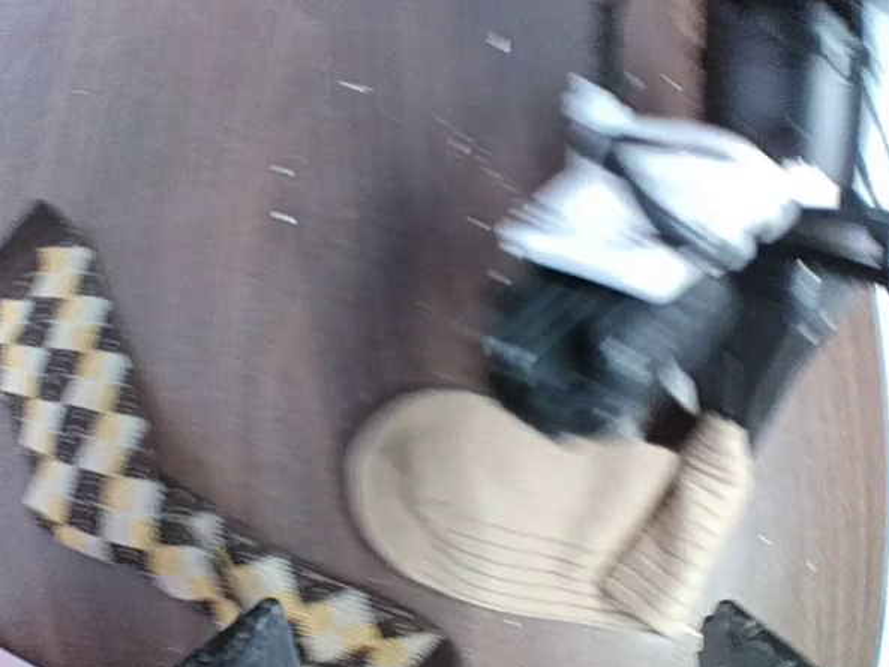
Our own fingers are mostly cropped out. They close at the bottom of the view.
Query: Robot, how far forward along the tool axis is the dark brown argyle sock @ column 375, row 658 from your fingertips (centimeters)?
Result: 4.3
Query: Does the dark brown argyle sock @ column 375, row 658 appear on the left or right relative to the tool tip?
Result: left
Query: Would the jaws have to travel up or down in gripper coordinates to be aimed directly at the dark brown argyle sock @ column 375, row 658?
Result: down
